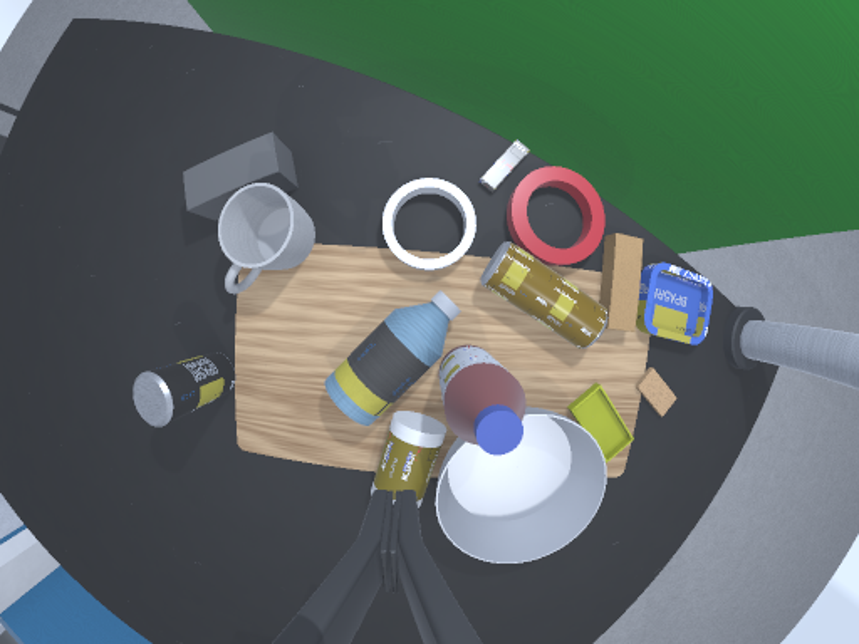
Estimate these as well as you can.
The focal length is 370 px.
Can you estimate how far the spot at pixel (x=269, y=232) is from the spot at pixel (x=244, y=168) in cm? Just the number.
8

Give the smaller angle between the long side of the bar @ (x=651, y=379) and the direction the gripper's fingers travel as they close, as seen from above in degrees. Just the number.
43

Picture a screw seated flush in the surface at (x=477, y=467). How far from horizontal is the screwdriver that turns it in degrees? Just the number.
90

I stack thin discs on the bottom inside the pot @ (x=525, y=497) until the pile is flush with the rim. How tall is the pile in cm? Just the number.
7

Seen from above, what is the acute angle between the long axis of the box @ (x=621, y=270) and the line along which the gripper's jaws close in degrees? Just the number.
83

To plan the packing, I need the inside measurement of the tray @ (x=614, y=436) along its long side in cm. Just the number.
9

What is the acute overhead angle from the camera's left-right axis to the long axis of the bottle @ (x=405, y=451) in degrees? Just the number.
73

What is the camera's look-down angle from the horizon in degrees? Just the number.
86

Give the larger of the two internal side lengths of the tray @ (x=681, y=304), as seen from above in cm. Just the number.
9

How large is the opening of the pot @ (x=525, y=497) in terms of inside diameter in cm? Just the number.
18

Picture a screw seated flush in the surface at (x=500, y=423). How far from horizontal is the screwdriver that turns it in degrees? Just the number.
90

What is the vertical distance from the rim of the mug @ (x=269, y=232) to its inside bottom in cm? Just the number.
8

